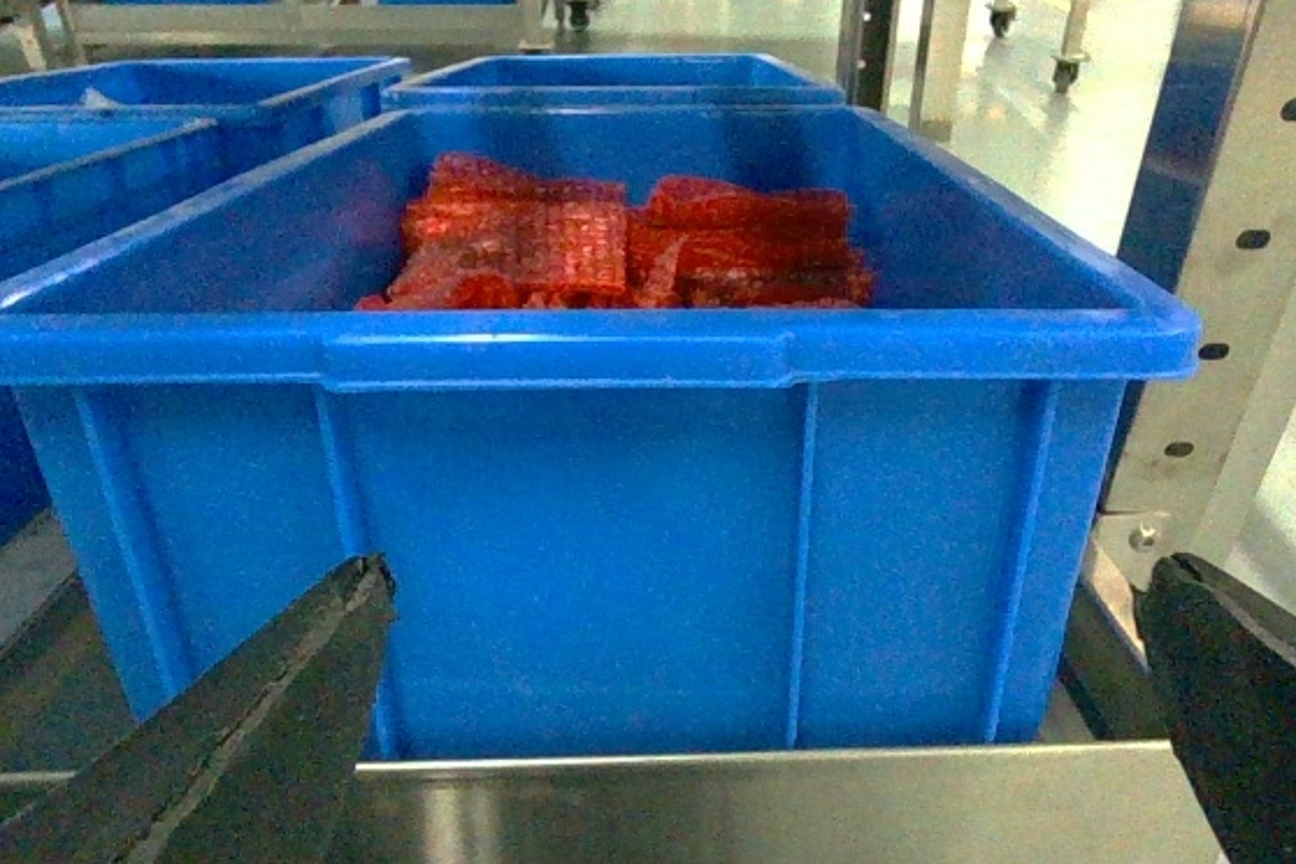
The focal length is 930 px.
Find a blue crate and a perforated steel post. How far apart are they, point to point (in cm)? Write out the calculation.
Blue crate: pixel (570, 537), depth ~ 27.0 cm
Perforated steel post: pixel (1287, 98), depth ~ 31.6 cm
Offset in the image plane ~ 27.9 cm
Depth offset = 31.6 - 27.0 = 4.6 cm
Straight-line distance = sqrt(offset in the image plane**2 + depth offset**2) = sqrt(27.9**2 + 4.6**2) = 28.3 cm
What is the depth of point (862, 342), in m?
0.240
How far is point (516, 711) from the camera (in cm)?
29.7
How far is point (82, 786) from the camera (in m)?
0.067
